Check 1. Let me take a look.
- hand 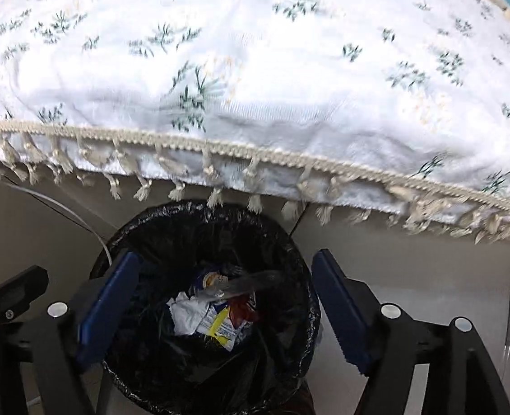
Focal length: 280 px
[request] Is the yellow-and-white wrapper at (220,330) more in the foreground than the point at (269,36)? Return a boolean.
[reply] false
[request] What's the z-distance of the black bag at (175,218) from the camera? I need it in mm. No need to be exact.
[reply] 329 millimetres
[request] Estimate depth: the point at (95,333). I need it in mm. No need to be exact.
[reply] 67 millimetres
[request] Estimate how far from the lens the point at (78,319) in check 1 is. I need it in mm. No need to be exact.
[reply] 66 millimetres
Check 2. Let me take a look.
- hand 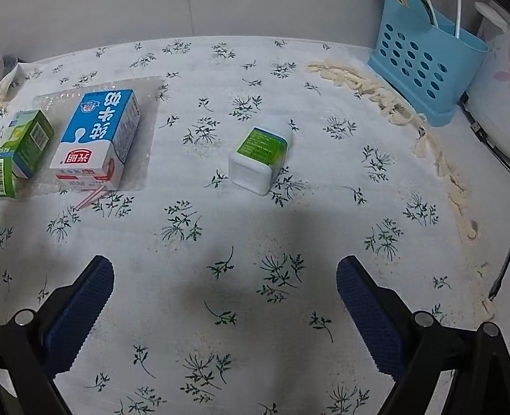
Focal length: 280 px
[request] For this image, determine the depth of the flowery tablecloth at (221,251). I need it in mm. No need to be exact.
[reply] 234 millimetres
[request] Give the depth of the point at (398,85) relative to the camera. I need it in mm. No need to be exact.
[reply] 335 millimetres
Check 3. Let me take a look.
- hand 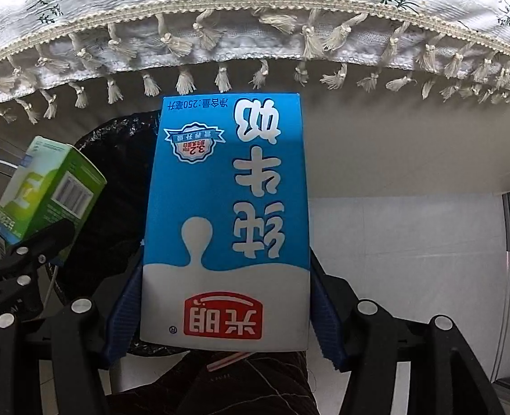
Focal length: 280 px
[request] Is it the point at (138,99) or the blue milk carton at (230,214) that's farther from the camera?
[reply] the point at (138,99)
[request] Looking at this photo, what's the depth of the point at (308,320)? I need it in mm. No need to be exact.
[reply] 93 millimetres
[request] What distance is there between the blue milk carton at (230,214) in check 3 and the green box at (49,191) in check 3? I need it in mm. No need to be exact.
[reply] 118 millimetres
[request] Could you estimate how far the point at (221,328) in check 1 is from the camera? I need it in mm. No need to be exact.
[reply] 504 millimetres
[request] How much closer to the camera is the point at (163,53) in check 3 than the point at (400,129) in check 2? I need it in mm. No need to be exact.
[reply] 147 millimetres
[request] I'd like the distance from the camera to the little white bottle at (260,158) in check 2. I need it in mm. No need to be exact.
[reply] 230 millimetres
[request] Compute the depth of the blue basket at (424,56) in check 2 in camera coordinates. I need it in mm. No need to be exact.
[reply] 271 millimetres
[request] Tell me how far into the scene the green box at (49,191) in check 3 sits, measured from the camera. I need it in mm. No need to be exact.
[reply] 133 millimetres
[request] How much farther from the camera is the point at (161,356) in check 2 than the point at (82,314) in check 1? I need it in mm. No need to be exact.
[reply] 122 millimetres
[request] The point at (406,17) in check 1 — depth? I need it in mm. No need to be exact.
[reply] 167 millimetres
